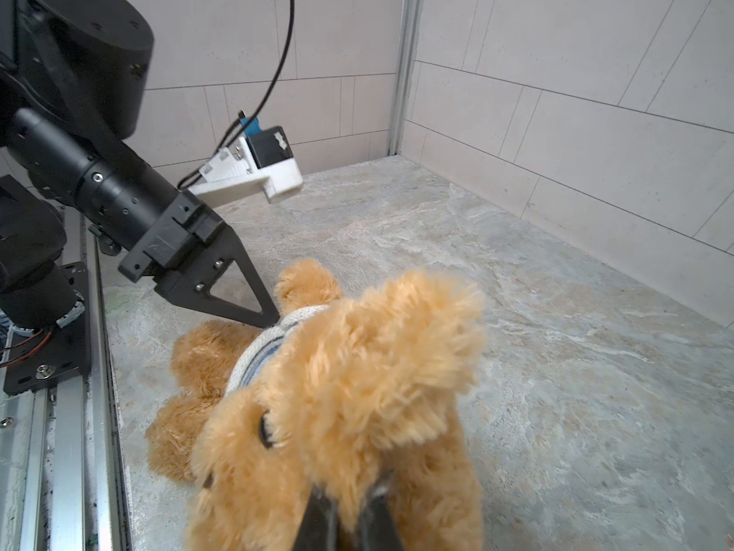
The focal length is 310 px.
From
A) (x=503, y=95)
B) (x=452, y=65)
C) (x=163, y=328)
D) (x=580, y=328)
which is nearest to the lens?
(x=163, y=328)

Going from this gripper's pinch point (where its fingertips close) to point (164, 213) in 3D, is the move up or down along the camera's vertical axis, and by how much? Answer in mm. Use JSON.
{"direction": "up", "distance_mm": 93}

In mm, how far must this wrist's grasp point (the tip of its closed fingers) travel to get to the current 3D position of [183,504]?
233

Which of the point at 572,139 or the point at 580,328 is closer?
the point at 580,328

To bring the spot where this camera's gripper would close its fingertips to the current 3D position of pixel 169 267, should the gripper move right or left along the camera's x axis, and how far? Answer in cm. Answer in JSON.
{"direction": "left", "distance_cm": 12.4}

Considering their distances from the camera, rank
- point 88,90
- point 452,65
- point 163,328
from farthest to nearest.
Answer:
point 452,65 → point 163,328 → point 88,90

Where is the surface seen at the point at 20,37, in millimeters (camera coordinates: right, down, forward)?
(-185, -119, 157)

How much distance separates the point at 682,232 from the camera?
1.658ft

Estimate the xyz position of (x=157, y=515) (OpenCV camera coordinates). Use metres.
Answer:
(-0.169, 0.181, 0.223)

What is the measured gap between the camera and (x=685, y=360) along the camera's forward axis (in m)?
0.415

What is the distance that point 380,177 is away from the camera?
0.754 meters

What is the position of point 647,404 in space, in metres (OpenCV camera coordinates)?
(0.304, 0.133, 0.359)

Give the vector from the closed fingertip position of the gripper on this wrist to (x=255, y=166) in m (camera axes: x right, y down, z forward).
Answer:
(-0.075, -0.132, 0.139)

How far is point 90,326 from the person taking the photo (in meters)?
0.347

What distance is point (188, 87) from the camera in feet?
1.895

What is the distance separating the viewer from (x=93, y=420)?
269mm

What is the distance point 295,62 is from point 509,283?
1.962 feet

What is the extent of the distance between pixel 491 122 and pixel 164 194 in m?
0.668

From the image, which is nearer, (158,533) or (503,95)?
(158,533)

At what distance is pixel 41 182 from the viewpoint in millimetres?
199

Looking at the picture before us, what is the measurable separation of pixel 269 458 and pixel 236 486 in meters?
0.014

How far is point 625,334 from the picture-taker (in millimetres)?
439

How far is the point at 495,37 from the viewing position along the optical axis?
0.643 m

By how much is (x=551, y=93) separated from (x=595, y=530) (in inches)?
23.91

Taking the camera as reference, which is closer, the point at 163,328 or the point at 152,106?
the point at 163,328

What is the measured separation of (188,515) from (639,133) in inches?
28.50

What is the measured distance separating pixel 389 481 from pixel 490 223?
61.4cm
